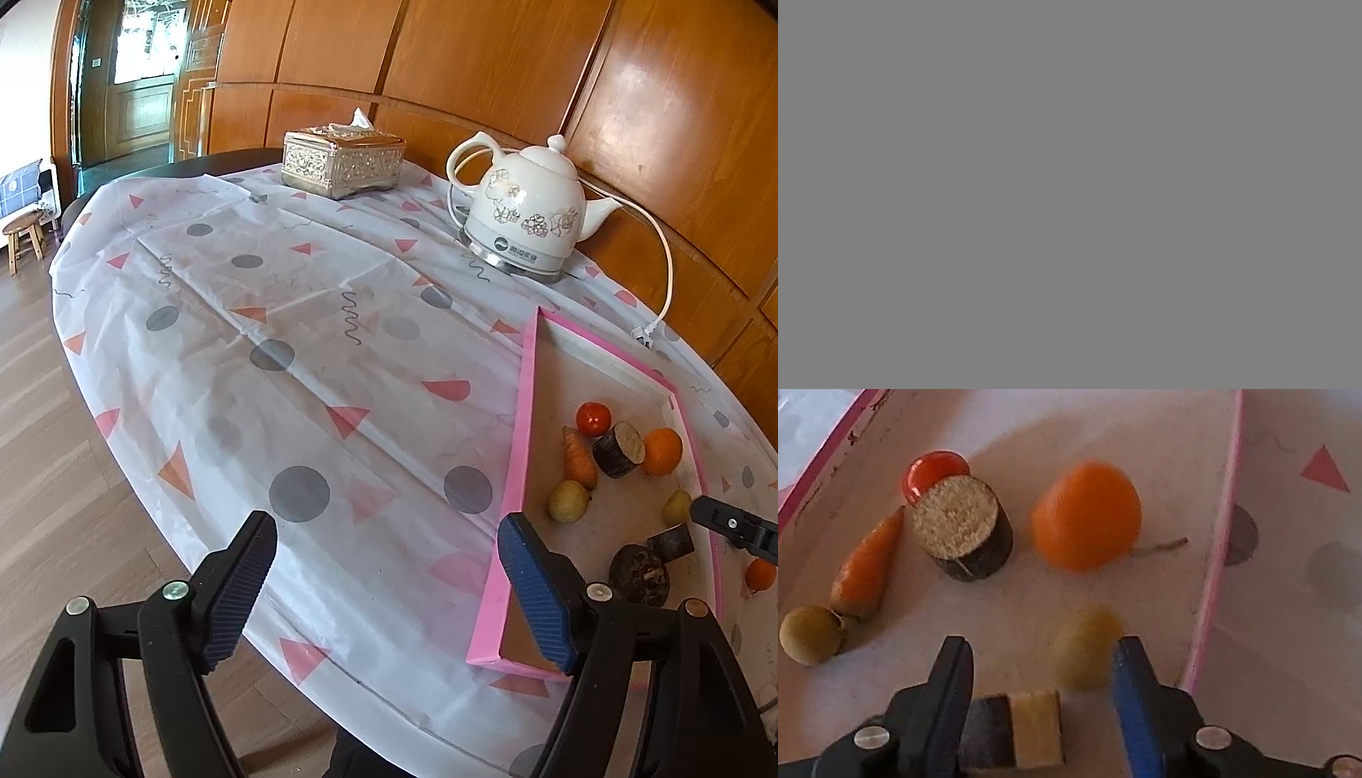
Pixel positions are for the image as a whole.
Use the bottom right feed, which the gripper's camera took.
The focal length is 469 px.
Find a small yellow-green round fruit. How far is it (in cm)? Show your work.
Location: (1086, 648)
Edges: (1071, 692), (1098, 605)
Apparent size = √((1098 - 1071)² + (692 - 605)²) = 91 px
True size ≈ 3.1 cm
Distance from the camera = focal length × true size / apparent size = 469 × 3.1 / 91 = 16.0 cm
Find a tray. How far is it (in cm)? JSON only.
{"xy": [1146, 457], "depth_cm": 20.3}
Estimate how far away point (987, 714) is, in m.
0.13
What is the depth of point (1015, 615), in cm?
17.6
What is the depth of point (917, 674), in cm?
17.0
